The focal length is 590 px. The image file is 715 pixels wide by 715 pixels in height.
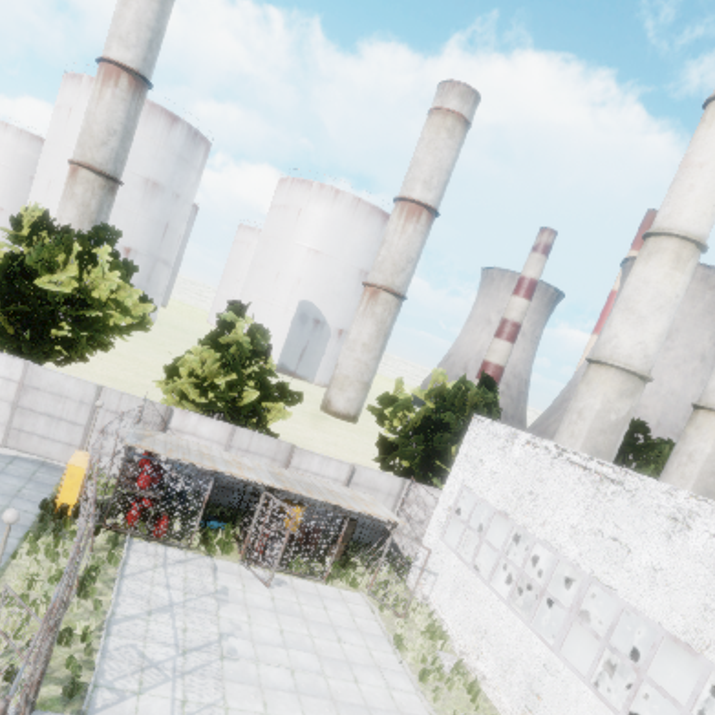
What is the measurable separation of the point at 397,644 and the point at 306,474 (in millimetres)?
10030

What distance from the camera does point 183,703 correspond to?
1211 cm

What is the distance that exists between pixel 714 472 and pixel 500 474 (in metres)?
14.6

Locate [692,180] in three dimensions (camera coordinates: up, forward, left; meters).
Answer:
(7.51, 27.74, -14.59)

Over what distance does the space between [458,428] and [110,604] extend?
20388 mm

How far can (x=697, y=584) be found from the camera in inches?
516

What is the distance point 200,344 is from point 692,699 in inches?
864

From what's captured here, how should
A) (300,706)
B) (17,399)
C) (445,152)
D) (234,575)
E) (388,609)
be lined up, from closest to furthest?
(300,706) → (234,575) → (388,609) → (17,399) → (445,152)

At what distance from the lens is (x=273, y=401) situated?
2801 cm

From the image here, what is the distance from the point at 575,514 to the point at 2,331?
23.7m

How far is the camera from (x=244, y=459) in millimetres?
23392

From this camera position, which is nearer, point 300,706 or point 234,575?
point 300,706

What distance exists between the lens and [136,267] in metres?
31.2

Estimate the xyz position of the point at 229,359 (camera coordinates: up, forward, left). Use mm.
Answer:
(-247, 27550, 6111)

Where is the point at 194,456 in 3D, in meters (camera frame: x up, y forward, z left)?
(-3.66, 20.57, 5.92)

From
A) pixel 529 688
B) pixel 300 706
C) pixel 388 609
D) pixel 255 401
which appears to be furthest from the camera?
pixel 255 401

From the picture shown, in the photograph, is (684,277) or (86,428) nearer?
(86,428)

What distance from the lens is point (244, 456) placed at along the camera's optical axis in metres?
25.9

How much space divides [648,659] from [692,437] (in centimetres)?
1966

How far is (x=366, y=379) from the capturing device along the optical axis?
7430cm

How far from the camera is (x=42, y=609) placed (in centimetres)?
1317

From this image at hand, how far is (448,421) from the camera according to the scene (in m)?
31.2

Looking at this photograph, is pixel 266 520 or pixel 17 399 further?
pixel 17 399
